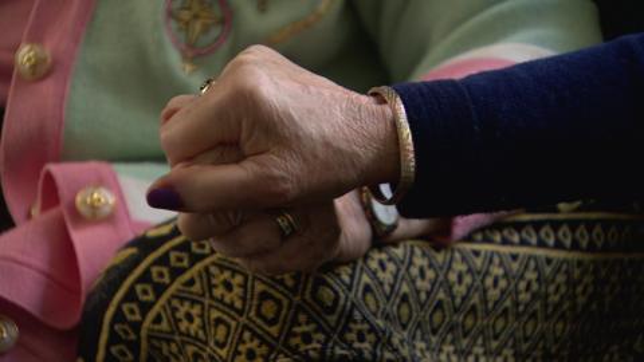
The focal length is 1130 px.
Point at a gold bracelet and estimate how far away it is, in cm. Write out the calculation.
Location: (403, 148)
Opposite edges: (391, 87), (399, 201)
Span in pixels = sqrt((399 - 391)**2 + (201 - 87)**2) = 114 px
Physical span ~ 5.7 cm
Distance from the camera = focal length * physical span / span in pixels = 1130 * 5.7 / 114 = 56.5 cm
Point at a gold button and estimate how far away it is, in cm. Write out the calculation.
Location: (95, 203)
Opposite edges: (77, 201), (116, 203)
Span in pixels = sqrt((116 - 77)**2 + (203 - 201)**2) = 39 px
Physical span ~ 2.3 cm
Distance from the camera = focal length * physical span / span in pixels = 1130 * 2.3 / 39 = 66.6 cm
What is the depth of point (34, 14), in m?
0.631
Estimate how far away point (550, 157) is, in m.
0.578
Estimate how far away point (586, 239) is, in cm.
67.5
